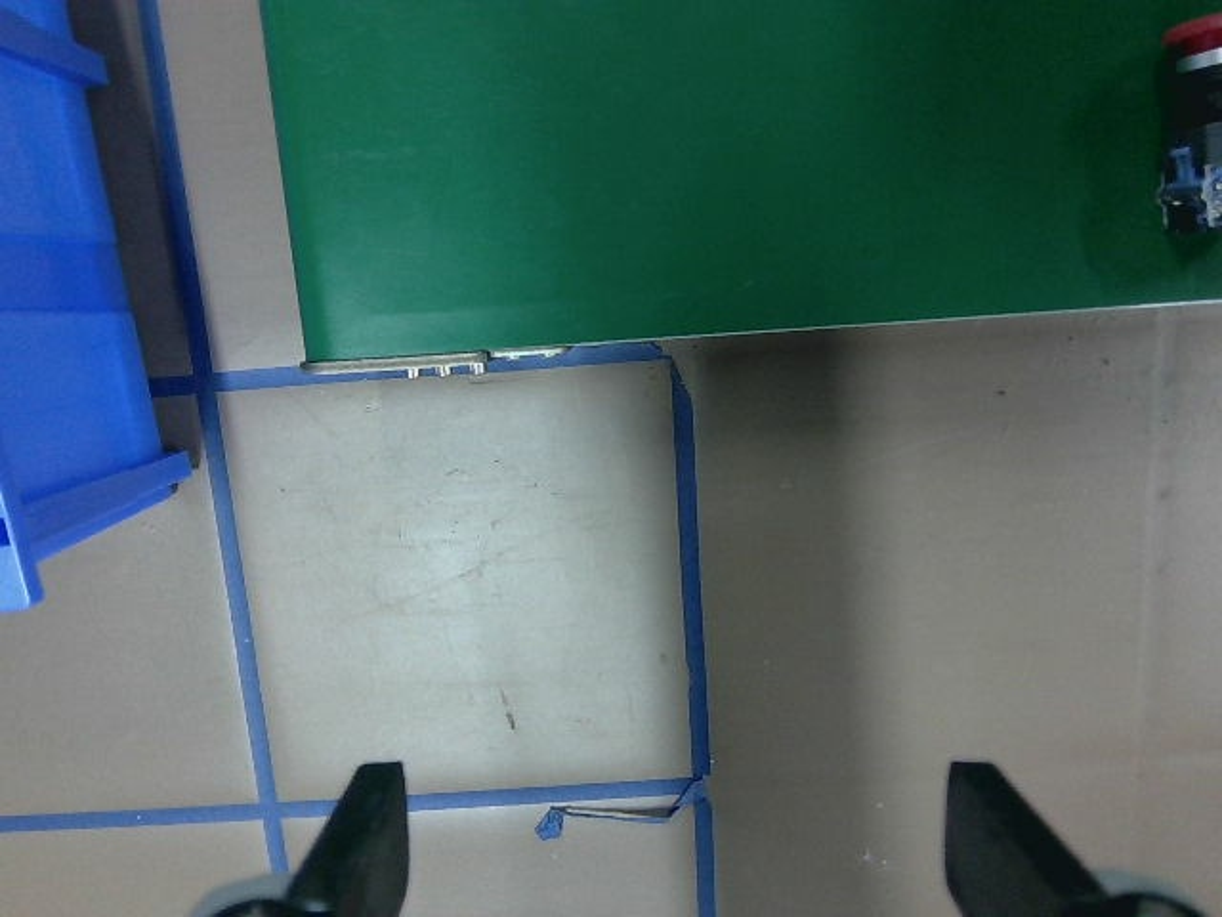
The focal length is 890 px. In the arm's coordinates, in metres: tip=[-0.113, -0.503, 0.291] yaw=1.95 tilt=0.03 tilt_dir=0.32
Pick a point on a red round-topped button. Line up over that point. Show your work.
Red round-topped button: at (1194, 37)
Going straight down, the gripper lands at: (645, 492)
Offset right in the picture: about 0.217 m
Offset up in the picture: about 0.191 m
Picture right, in the arm's axes = (cos(yaw), sin(yaw)) = (cos(1.95), sin(1.95)) = (-0.370, 0.929)
Picture up, in the arm's axes = (-sin(yaw), cos(yaw)) = (-0.929, -0.370)
Move = offset right * picture right + offset up * picture up = 0.217 * (-0.370, 0.929) + 0.191 * (-0.929, -0.370) = (-0.258, 0.131) m
Goal = tip + move = (-0.113, -0.503) + (-0.258, 0.131) = (-0.371, -0.372) m
Length of the move = sqrt((-0.258)^2 + 0.131^2) = 0.289 m
Lined up before moving (within 0.02 m)? 0.289 >= 0.02, so no
